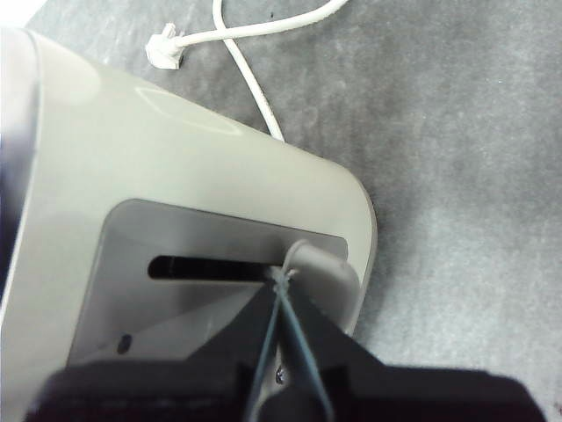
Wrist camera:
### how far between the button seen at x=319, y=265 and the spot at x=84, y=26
~57.7 centimetres

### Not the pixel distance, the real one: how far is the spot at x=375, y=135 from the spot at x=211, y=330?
~15.2 centimetres

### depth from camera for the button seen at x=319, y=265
~14.7 centimetres

